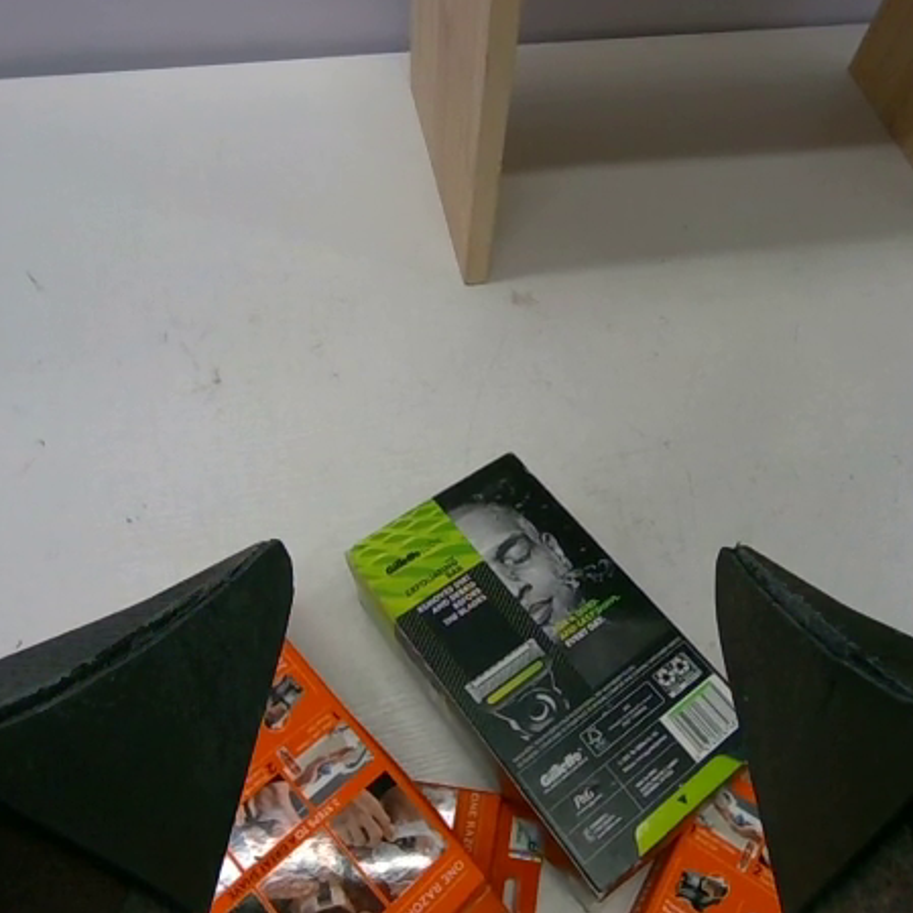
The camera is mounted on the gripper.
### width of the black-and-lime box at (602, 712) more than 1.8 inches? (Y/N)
Y

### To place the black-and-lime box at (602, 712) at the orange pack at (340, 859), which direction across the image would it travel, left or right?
left

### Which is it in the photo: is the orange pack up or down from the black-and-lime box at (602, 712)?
down

